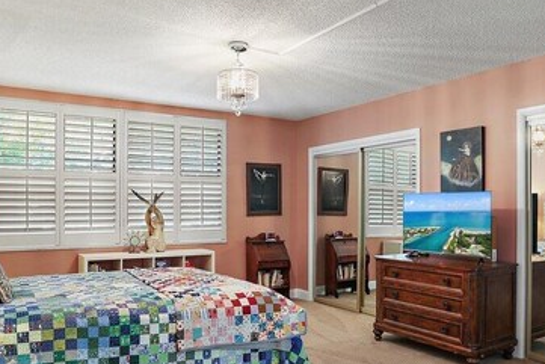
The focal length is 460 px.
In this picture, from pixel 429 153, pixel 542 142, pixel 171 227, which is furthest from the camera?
pixel 171 227

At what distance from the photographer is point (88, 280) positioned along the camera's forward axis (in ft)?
11.3

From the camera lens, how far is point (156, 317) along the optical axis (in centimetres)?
259

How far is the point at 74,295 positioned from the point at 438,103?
148 inches

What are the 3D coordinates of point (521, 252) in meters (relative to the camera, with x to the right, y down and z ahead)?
(2.13, 0.61, 3.90)

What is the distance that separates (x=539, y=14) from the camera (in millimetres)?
3056

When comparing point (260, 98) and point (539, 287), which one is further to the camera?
point (260, 98)

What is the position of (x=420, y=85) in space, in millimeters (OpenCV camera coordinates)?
(1517, -980, 4784)

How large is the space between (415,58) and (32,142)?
13.0ft

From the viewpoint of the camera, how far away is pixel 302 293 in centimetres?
642

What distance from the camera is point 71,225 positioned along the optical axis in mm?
5147

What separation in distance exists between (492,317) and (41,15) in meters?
4.02

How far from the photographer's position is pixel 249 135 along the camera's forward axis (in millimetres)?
6374

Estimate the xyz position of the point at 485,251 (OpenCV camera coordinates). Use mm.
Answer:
(1798, 590, 3853)

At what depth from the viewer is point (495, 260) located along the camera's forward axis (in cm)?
404

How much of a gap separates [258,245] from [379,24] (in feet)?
11.9

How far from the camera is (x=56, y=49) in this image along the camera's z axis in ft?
12.4

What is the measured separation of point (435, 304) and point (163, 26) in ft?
10.0

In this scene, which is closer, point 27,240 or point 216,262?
point 27,240

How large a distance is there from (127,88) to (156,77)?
0.58 meters

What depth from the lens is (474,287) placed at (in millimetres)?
3595

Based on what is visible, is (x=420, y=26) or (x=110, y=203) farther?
(x=110, y=203)

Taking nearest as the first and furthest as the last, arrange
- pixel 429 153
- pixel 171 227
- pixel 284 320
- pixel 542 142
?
pixel 284 320 < pixel 542 142 < pixel 429 153 < pixel 171 227
